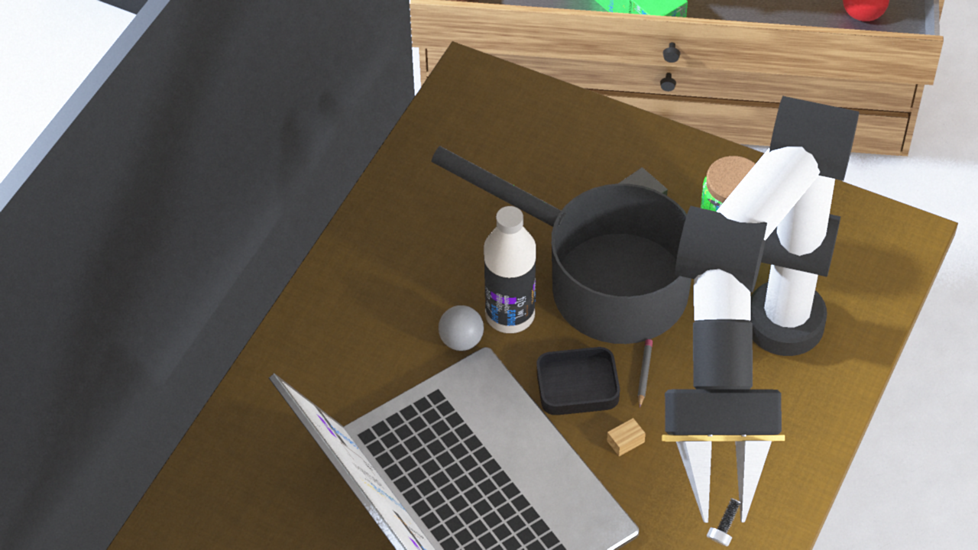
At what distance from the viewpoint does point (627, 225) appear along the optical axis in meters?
2.549

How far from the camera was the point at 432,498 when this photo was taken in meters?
2.332

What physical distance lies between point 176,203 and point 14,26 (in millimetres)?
1675

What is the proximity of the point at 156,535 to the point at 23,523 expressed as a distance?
15.0cm

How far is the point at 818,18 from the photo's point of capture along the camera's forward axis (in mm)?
3358

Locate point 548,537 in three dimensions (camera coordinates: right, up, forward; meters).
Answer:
(0.065, -0.289, 2.301)

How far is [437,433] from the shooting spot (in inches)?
93.80

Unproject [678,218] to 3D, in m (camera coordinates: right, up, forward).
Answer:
(0.226, 0.067, 2.483)

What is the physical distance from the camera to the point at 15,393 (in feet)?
6.991

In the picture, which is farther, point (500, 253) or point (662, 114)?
point (662, 114)

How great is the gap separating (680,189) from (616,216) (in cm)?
11.6

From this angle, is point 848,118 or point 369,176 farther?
point 369,176

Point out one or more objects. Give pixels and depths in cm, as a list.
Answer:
- block [626, 437]: 237.0 cm
- pot [604, 253]: 254.4 cm

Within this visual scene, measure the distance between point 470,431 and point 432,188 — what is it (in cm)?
37.1

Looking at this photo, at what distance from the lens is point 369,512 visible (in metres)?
2.130

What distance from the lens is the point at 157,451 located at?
252.3 cm

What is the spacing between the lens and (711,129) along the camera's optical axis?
143.15 inches
